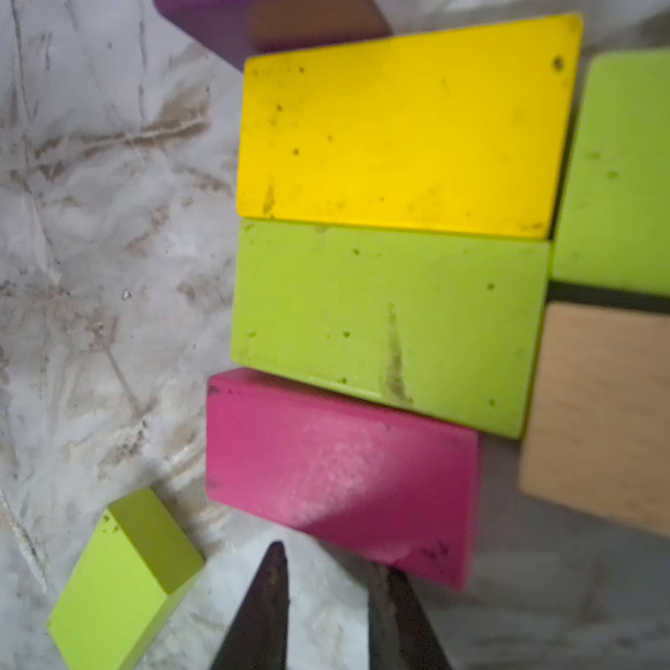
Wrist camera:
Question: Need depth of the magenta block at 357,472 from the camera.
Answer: Roughly 7.9 cm

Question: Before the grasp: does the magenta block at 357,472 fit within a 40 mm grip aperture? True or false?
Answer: True

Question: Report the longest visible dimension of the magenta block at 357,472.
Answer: Roughly 5.8 cm

